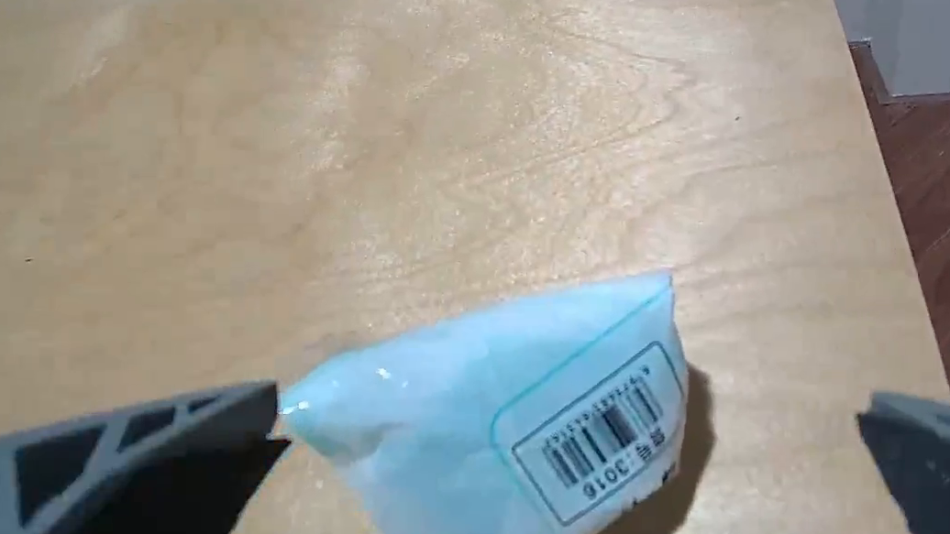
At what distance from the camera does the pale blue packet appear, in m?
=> About 0.168 meters
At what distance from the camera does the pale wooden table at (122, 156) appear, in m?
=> About 0.336 meters
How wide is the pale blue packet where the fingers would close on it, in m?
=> About 0.052 meters
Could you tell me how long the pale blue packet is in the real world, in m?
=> About 0.077 meters
